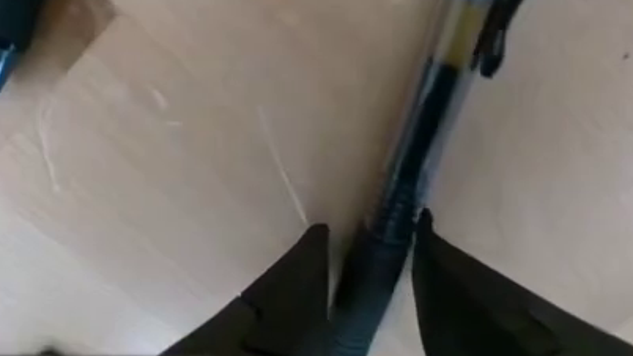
1. Is the black pen at (444, 66) at less than 50 mm from the camera? Answer yes or no.
no
2. Depth of the point at (303, 65) from the viewer?
98 mm
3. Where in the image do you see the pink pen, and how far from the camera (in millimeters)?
no pink pen in view
